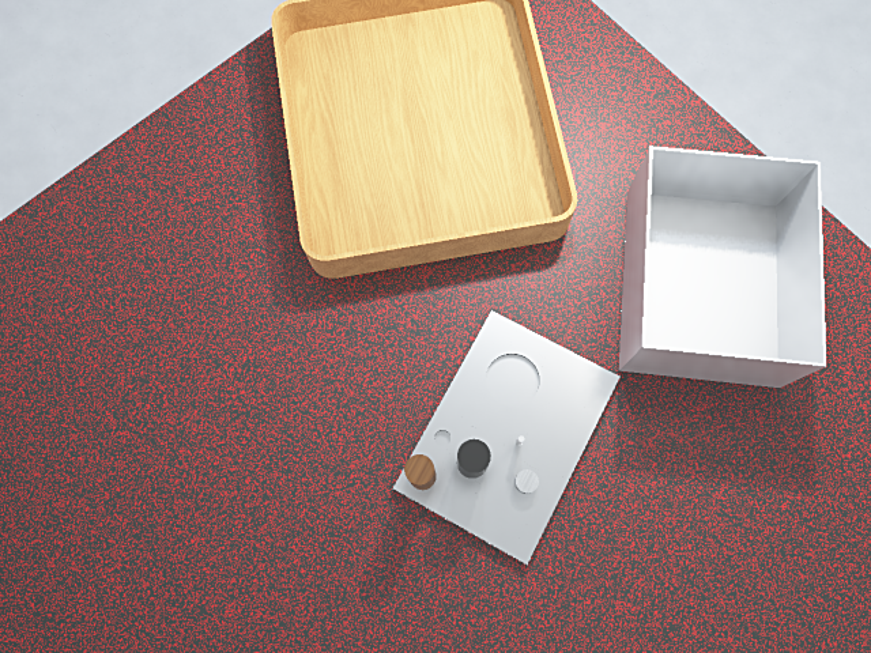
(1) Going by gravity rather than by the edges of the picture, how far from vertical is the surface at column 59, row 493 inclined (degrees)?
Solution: 90
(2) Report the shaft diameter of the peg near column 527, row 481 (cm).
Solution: 2
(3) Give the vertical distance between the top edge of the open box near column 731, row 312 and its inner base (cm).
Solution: 9
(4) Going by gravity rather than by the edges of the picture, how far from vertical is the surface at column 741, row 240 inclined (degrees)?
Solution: 90
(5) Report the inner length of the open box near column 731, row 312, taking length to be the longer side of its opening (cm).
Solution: 18
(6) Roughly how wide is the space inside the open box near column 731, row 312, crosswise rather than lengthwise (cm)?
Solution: 14
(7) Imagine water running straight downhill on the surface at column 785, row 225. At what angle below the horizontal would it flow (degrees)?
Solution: 90
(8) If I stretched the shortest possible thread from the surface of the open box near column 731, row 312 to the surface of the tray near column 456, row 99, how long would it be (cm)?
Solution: 5
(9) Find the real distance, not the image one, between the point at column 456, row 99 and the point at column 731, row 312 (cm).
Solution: 35
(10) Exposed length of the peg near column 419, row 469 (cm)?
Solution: 7
